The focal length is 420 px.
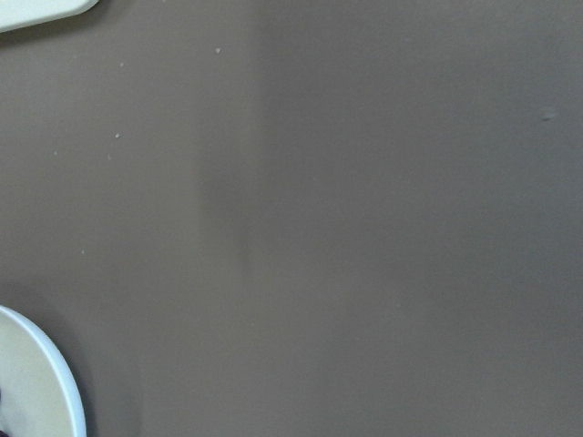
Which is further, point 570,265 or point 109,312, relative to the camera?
point 109,312

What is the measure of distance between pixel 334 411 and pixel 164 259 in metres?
0.155

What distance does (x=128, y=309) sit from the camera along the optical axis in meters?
0.314

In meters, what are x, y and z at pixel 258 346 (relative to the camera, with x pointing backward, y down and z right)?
(-0.280, 0.086, -0.023)

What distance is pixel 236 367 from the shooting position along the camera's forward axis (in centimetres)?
28.6

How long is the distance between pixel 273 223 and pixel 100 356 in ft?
0.572

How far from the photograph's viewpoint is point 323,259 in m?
0.267

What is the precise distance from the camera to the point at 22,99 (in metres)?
0.348

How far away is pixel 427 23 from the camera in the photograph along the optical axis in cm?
24.8

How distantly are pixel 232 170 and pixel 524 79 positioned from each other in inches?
7.19

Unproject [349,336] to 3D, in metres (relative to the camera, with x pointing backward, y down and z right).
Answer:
(-0.261, 0.074, 0.035)

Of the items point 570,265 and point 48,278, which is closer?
point 570,265

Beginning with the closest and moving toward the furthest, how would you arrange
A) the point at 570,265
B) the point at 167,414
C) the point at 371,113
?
the point at 570,265 < the point at 371,113 < the point at 167,414

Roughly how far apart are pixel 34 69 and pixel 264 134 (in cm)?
21.4

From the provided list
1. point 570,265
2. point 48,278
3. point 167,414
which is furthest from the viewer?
point 48,278

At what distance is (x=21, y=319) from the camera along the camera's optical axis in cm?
32.5

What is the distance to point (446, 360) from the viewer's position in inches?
9.56

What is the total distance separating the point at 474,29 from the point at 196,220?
211mm

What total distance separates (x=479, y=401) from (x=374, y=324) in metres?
0.070

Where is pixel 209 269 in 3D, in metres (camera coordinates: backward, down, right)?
(-0.292, 0.037, -0.057)

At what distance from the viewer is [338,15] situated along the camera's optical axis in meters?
0.264

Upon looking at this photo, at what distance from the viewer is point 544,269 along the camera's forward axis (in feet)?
0.743

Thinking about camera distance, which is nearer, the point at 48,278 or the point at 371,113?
the point at 371,113
